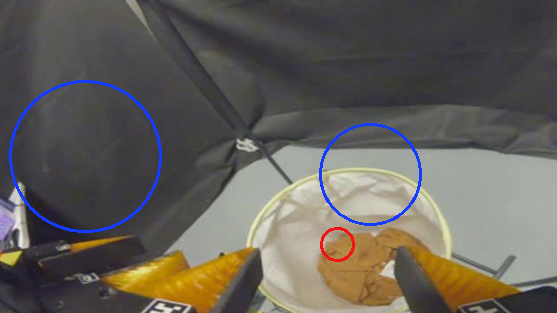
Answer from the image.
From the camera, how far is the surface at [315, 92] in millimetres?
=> 867 mm.
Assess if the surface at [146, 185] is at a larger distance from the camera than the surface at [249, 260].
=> Yes.
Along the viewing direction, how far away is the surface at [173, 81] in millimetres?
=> 833 mm.
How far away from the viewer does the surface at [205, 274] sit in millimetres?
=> 115 mm.
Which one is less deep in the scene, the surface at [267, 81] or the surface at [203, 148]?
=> The surface at [267, 81].
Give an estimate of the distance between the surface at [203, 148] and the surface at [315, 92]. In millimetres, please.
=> 543 mm.
